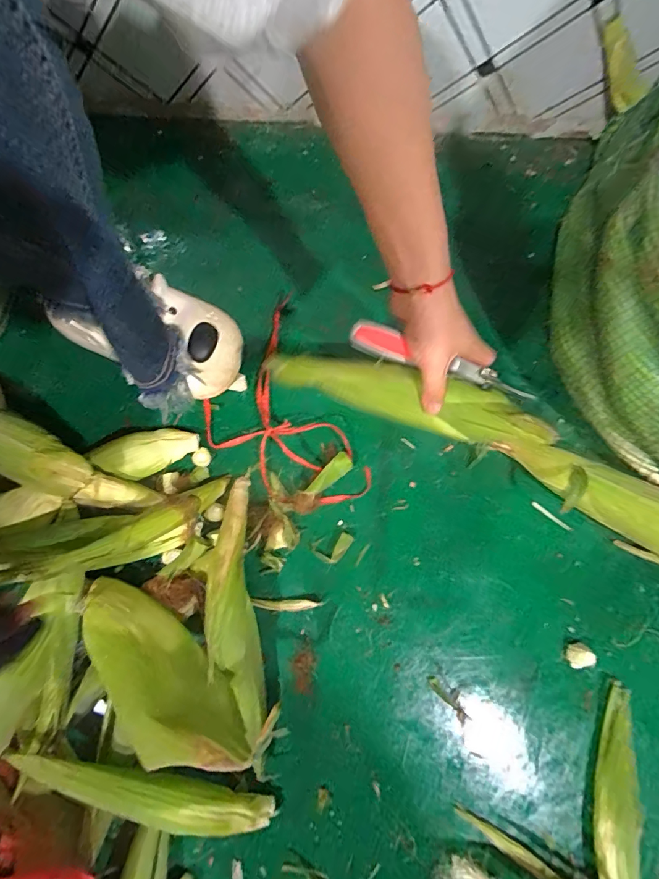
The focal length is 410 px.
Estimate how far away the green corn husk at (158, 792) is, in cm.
39.9
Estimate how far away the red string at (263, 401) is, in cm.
50.7
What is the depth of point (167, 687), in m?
0.371
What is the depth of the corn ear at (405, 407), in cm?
41.7
